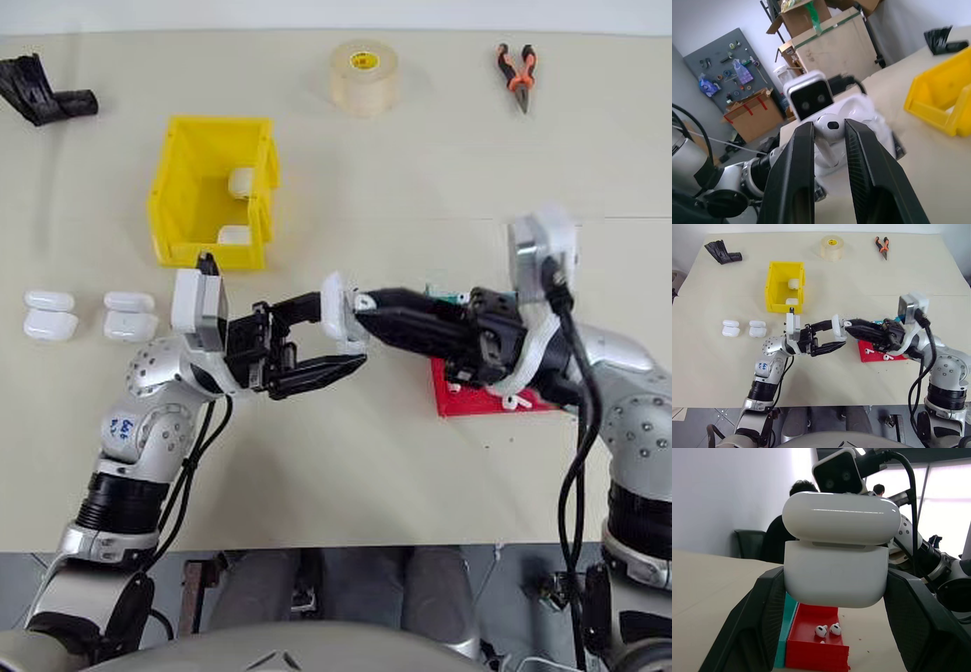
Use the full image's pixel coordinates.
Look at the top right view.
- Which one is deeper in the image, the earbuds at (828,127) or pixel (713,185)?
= pixel (713,185)
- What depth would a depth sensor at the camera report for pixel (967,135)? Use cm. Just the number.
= 29.2
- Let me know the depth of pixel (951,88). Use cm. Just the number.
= 39.5
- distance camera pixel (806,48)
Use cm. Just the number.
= 115.1
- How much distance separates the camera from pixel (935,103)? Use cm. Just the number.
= 39.8
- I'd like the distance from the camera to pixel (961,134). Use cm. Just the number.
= 29.4
